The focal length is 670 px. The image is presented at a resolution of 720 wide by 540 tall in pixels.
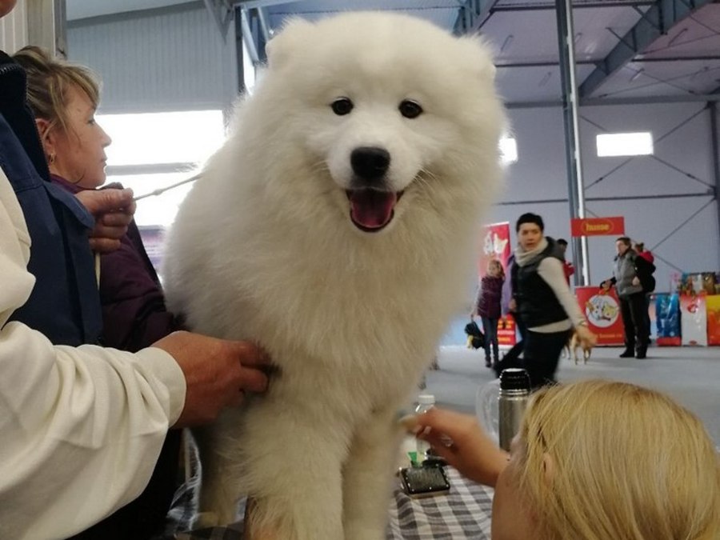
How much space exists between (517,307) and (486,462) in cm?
304

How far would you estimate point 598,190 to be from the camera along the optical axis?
13242 millimetres

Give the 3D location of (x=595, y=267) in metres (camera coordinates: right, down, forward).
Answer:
(4.63, -0.05, 13.24)

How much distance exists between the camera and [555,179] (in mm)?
13211

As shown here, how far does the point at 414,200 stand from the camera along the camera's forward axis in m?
1.30

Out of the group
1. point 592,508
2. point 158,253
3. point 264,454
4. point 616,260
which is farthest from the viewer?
point 616,260

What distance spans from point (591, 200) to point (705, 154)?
2.41 metres

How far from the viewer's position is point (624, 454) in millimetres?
789

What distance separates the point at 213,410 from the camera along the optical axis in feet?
3.66

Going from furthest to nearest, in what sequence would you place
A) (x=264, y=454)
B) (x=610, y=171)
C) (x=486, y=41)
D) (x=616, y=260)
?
(x=610, y=171) → (x=616, y=260) → (x=486, y=41) → (x=264, y=454)

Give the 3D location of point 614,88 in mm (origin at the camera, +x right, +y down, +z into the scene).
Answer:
(4880, -3489, 12953)

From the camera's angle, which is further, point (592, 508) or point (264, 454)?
point (264, 454)

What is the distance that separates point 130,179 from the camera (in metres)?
6.27

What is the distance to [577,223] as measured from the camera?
8.10m

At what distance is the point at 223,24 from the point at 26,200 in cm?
611

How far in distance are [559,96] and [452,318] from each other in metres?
13.0

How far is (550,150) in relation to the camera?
13.3 metres

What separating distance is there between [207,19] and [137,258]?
229 inches

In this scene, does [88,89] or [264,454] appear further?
[88,89]

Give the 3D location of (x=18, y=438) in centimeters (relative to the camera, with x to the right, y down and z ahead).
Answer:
(-35, 17, 68)

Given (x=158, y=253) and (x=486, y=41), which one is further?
(x=158, y=253)

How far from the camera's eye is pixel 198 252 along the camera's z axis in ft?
4.54

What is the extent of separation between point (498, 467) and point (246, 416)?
498mm
